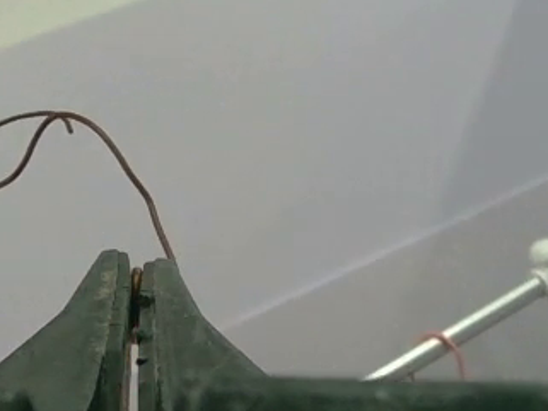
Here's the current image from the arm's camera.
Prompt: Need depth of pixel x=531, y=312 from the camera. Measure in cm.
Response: 92.3 centimetres

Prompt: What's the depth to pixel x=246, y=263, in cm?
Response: 78.4 centimetres

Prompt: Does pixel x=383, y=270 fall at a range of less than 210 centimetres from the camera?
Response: yes

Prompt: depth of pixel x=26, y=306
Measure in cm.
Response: 69.4 centimetres

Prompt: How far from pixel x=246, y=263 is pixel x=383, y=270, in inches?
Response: 6.3 inches

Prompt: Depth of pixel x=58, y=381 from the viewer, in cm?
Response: 8.1 centimetres

